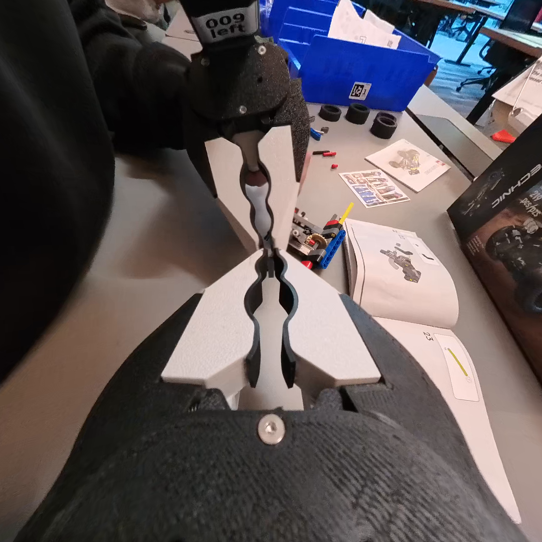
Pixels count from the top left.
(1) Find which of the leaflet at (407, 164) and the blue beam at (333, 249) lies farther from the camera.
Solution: the leaflet
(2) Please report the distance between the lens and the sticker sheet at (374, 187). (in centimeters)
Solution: 34.5 cm
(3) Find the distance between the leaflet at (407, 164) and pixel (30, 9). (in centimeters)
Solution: 46.9 cm
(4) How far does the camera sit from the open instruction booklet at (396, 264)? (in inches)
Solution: 9.3 in
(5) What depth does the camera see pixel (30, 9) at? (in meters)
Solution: 0.148 m
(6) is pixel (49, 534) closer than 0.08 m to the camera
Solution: yep
